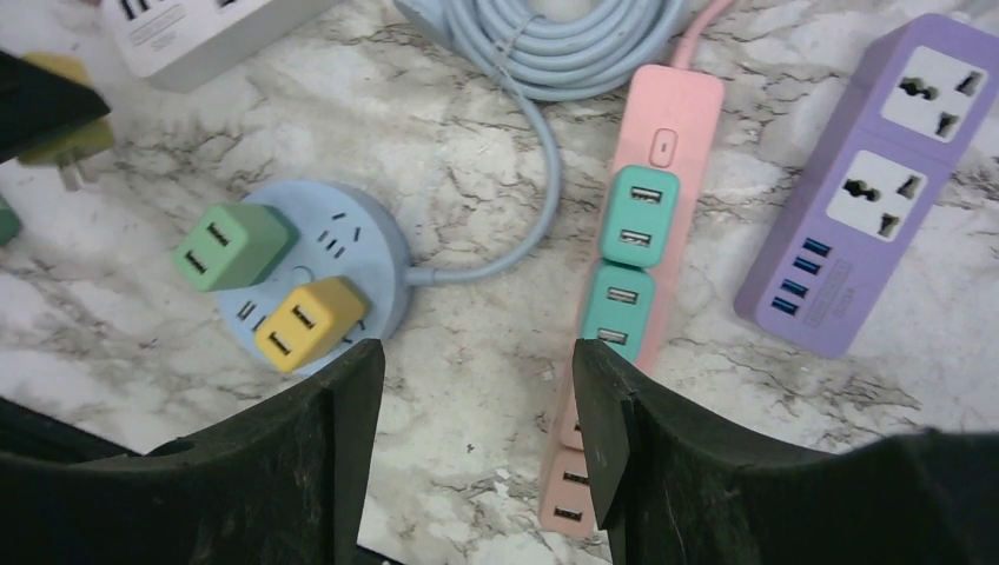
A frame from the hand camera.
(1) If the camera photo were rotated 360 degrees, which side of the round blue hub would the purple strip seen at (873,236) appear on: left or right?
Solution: right
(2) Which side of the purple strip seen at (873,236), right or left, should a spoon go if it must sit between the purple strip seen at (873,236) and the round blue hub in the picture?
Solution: left
